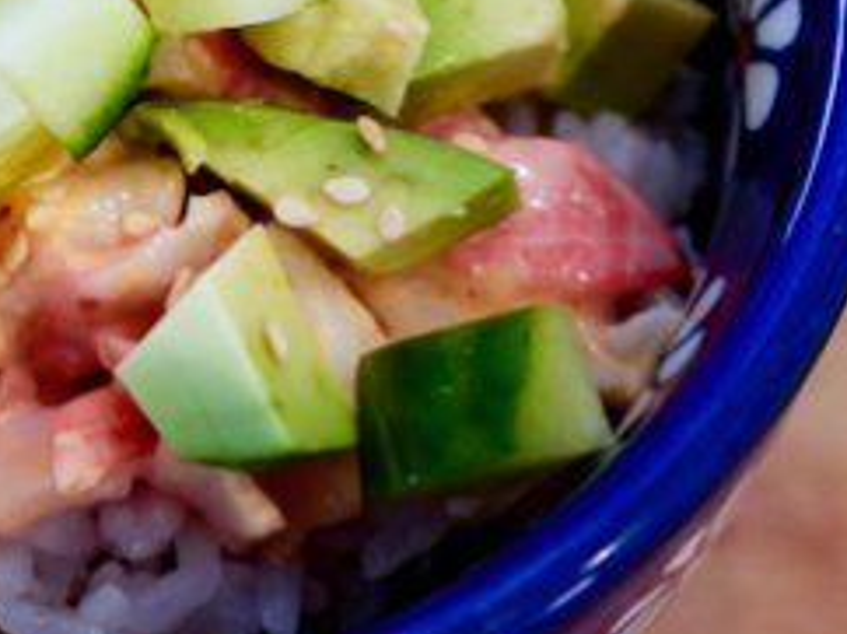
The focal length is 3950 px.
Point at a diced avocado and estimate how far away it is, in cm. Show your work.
Pixel: (341, 176)
Edges: (131, 120), (505, 215)
Apparent span = √((505 - 131)² + (215 - 120)²) = 386 px
Physical span ≈ 2.8 cm
Depth = focal length × physical span / apparent span = 3950 × 2.8 / 386 = 28.7 cm
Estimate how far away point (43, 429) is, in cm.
28.5
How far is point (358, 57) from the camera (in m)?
0.292
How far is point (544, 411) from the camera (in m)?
0.277
